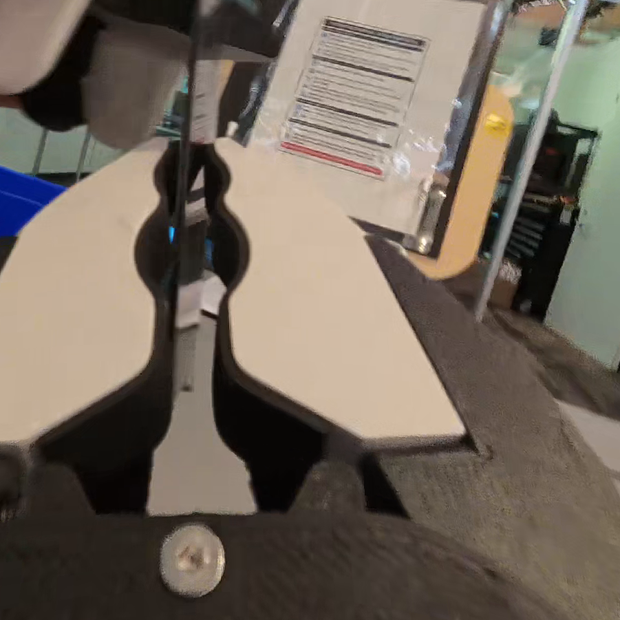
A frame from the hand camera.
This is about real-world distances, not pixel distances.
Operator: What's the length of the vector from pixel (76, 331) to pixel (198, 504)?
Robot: 30.1 centimetres
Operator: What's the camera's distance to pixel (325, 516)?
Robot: 6.1 centimetres
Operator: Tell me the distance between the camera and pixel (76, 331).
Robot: 7.6 centimetres
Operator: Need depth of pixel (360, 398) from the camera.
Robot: 7.6 centimetres
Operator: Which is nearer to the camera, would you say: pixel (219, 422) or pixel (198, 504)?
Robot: pixel (219, 422)
